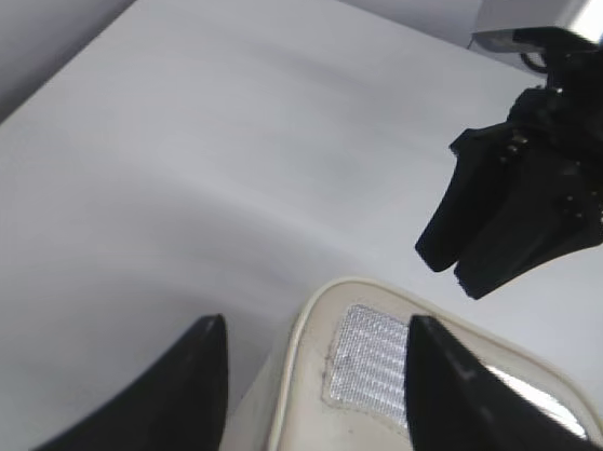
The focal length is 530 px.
Operator: Depth ordering question: the spot at pixel (14, 384) in front of the spot at pixel (21, 200) relative to the camera?
a. No
b. Yes
Robot: b
Operator: How far is the spot at pixel (162, 202) from me, looking through this camera?
a. 16.5 inches
b. 9.6 inches
Robot: a
Operator: Estimate the distance between the camera and the spot at pixel (390, 37).
a. 43.8 inches
b. 14.9 inches
c. 25.6 inches
Robot: c
Operator: Which one is farther, camera-wise: the spot at pixel (187, 284) or the spot at pixel (287, 169)?
a. the spot at pixel (287, 169)
b. the spot at pixel (187, 284)
Robot: a
Operator: If I'm looking through this camera, how far away is the spot at pixel (471, 363)?
a. 5.9 inches
b. 3.7 inches
Robot: b
Operator: how far apart the spot at pixel (187, 284) and the spot at pixel (471, 363)
a. 23.6 inches
b. 12.1 inches
Robot: b
